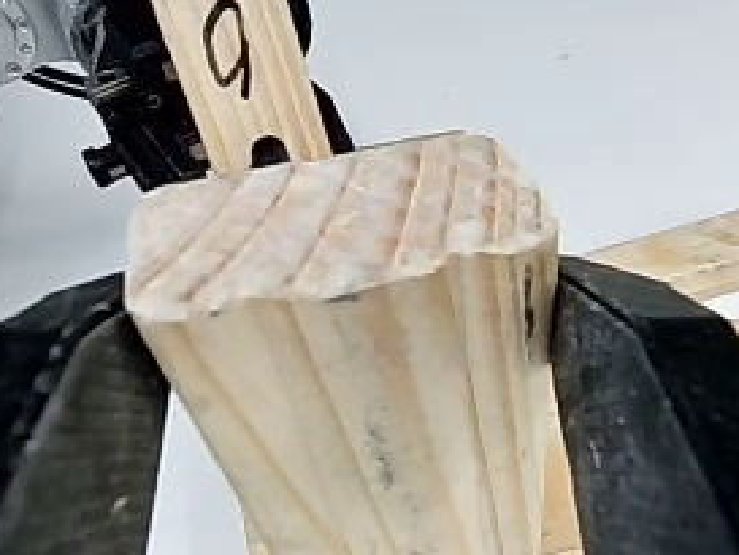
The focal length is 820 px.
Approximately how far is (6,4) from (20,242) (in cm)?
20.3

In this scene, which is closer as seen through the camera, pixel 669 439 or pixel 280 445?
pixel 669 439

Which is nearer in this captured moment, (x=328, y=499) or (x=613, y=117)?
(x=328, y=499)

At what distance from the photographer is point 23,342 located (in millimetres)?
75

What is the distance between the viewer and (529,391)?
10.3 centimetres

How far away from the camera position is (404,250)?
0.090 metres

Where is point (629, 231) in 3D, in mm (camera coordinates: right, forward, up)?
(135, 432, 24)

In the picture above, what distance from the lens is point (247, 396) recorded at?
0.095 metres

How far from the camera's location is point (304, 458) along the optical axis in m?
0.103

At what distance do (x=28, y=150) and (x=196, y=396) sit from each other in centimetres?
57.6

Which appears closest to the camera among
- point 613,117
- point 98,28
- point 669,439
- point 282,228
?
point 669,439

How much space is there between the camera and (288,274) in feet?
0.291

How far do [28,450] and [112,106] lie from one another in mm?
258

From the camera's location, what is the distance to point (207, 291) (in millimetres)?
88

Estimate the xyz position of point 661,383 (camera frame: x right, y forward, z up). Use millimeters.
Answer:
(24, 68, -9)

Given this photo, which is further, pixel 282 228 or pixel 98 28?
pixel 98 28

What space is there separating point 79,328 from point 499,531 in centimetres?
7.1

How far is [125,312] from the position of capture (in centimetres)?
8.6

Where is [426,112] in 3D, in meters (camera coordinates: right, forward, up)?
(0.039, 0.559, 0.113)

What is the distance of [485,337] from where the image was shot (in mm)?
94

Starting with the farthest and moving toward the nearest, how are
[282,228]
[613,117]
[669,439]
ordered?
[613,117] → [282,228] → [669,439]

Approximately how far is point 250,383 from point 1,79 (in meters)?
0.324

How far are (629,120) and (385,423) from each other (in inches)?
17.97
